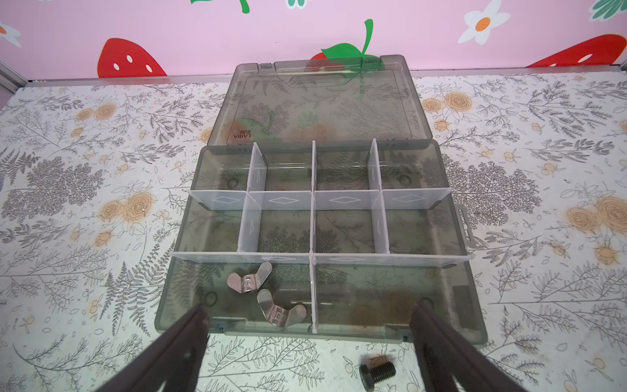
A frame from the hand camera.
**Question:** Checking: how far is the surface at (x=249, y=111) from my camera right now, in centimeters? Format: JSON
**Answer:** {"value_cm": 37.4}

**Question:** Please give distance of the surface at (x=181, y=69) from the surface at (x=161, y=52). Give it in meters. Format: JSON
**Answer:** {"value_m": 0.039}

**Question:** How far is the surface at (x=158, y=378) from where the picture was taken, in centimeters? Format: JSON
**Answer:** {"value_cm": 6.6}

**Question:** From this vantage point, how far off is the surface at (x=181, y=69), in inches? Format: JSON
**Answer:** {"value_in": 17.5}

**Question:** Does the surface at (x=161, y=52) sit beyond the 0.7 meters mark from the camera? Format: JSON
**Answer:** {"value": false}

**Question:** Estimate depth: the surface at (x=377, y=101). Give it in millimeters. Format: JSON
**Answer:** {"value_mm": 360}

